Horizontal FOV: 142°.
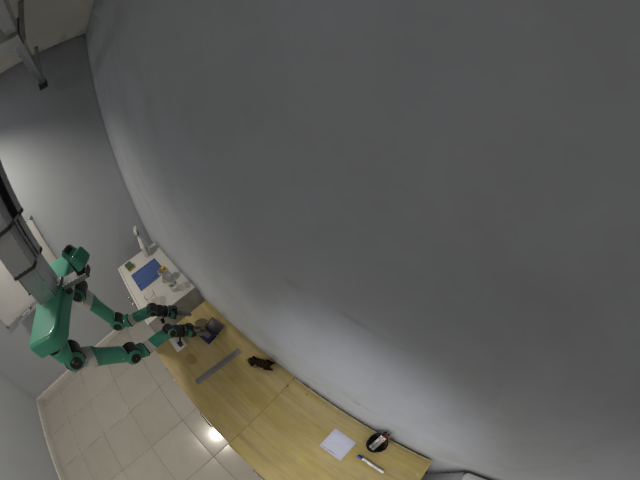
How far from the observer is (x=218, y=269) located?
3.031 ft

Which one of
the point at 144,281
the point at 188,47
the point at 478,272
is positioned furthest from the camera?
the point at 144,281

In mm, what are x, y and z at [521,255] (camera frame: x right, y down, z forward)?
(211, 16, 212)

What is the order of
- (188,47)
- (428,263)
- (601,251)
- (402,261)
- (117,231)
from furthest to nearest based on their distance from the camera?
(117,231) → (188,47) → (402,261) → (428,263) → (601,251)

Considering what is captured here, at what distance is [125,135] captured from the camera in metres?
0.98

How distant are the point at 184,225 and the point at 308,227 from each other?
29.08 inches

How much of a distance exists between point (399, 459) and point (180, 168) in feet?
4.56

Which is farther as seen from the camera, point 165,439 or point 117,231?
point 117,231

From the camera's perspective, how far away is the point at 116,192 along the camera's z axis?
1690 millimetres

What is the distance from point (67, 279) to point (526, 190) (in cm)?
127.2

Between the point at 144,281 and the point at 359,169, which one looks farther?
the point at 144,281

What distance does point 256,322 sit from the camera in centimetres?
99.3

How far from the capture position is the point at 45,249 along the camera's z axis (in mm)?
1231

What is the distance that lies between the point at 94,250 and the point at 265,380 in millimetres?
1894

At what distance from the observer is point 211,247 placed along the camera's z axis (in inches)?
32.78

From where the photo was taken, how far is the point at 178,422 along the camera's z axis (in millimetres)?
1468

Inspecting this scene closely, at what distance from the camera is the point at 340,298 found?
1.564 ft

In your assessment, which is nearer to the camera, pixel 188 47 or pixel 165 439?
pixel 188 47

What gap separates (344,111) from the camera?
0.26 metres

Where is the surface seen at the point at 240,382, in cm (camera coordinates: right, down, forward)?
(-40.1, 71.9, 112.1)

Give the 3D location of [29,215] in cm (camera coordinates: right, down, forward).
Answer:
(-223.6, -18.9, 105.3)

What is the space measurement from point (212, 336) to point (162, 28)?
1426 mm

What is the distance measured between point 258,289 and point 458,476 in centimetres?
116.3
